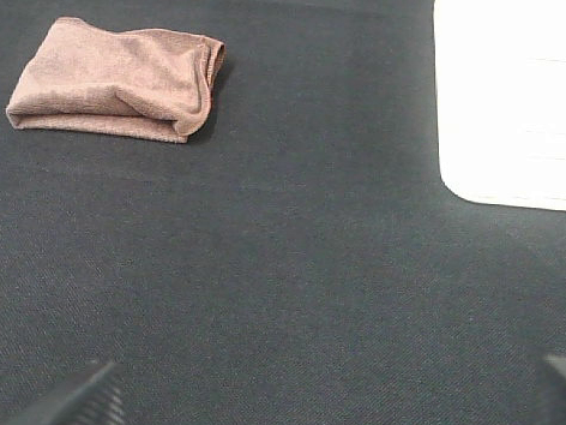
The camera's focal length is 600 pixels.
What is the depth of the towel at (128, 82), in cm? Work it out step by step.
True size ~ 15.3 cm
Edges: (22, 71), (209, 91)
Size in pixels = sqrt((209 - 22)**2 + (91 - 71)**2) = 188 px
Depth = focal length * true size / size in pixels = 600 * 15.3 / 188 = 48.8 cm
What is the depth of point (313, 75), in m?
0.517
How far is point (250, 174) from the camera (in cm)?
43.9
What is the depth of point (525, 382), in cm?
34.1
